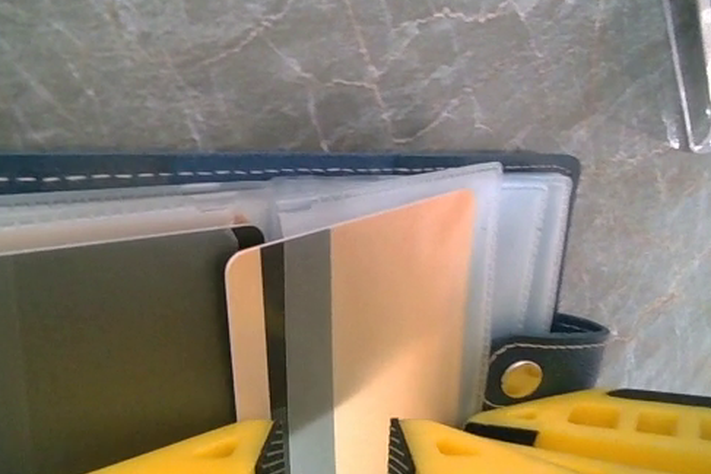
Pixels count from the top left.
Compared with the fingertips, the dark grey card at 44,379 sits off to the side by 4 centimetres left.
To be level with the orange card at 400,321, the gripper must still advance 2 centimetres.
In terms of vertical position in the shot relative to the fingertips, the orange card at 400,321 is further up.
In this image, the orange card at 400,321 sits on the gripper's right.
